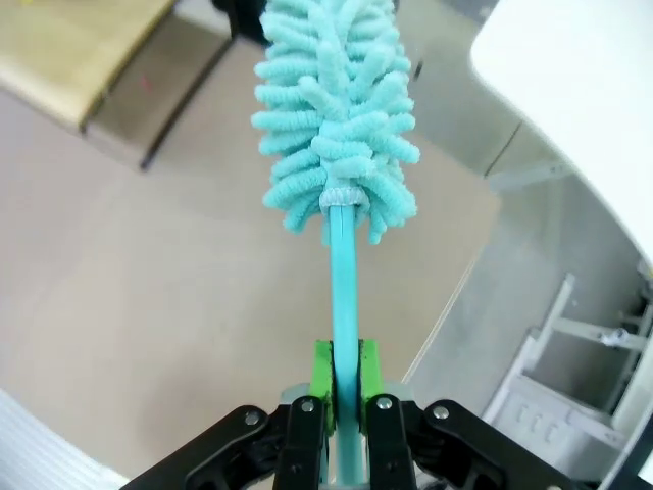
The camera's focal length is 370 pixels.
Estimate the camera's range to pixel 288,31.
Around 0.126 meters.
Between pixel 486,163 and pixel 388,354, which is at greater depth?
Pixel 486,163.
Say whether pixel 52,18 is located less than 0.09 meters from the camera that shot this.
No.
